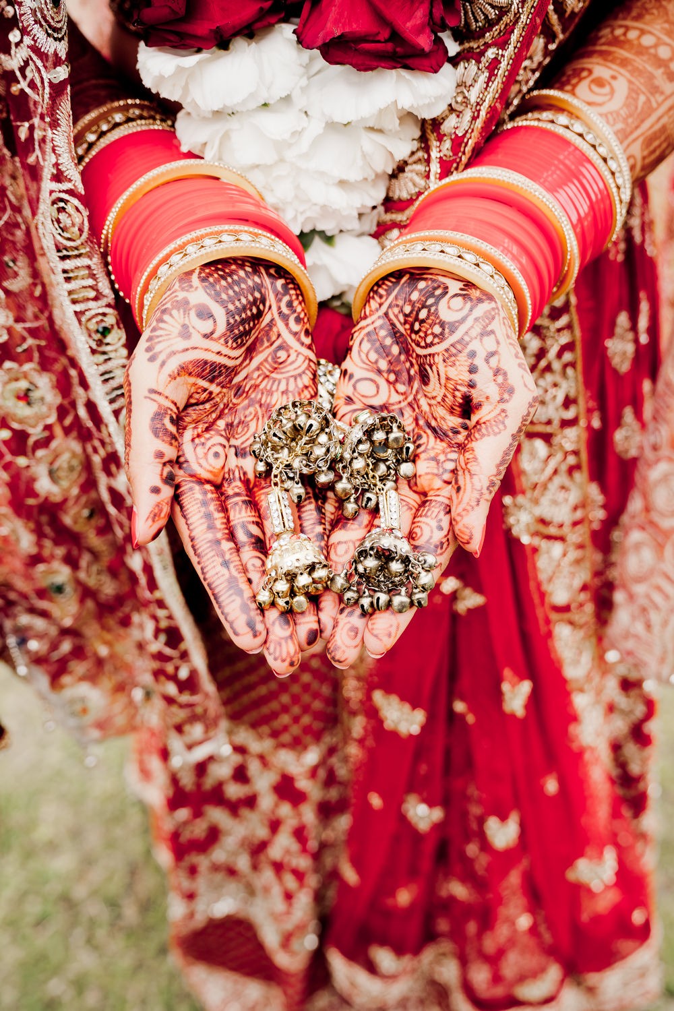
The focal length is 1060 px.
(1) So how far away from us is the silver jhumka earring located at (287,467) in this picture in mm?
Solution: about 438mm
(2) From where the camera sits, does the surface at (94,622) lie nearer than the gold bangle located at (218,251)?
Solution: no
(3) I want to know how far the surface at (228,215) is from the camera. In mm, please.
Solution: about 442mm
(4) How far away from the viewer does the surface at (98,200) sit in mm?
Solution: about 480mm
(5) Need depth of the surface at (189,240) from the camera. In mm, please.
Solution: about 436mm
